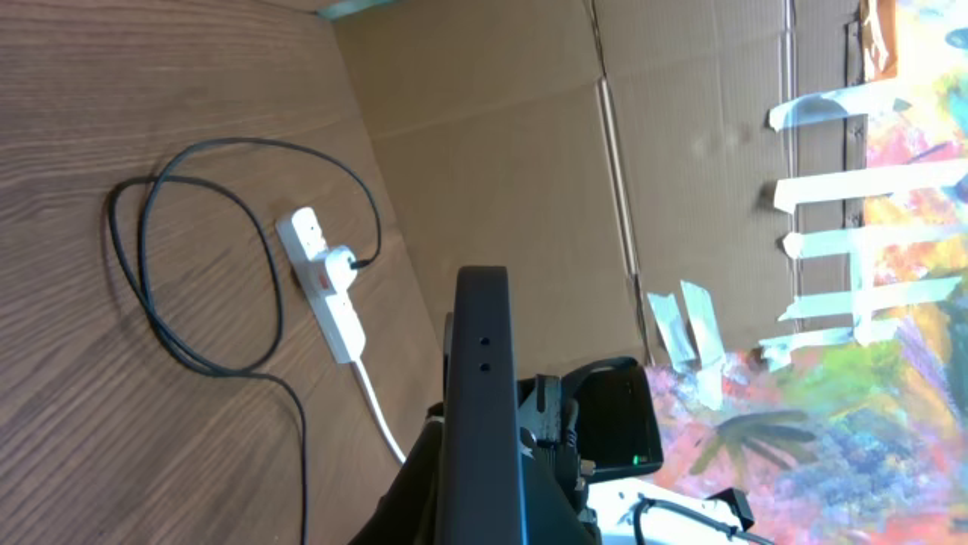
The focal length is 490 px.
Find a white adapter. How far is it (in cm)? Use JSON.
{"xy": [321, 262], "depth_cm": 58.4}
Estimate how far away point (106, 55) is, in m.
0.393
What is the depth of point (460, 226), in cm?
98.2
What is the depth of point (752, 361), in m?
1.059
